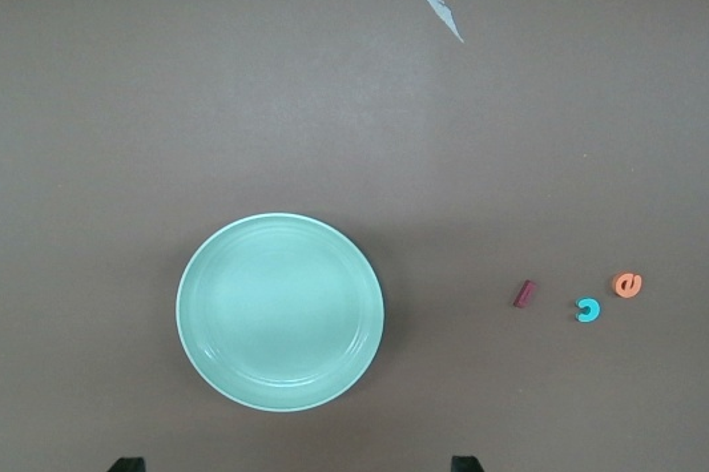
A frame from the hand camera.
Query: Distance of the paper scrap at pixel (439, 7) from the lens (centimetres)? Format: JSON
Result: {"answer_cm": 46.0}
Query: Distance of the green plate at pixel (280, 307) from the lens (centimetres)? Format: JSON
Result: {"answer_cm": 51.0}
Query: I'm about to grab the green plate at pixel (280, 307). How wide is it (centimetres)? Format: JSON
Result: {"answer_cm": 19.9}
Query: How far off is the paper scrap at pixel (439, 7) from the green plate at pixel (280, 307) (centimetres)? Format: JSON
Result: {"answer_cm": 31.5}
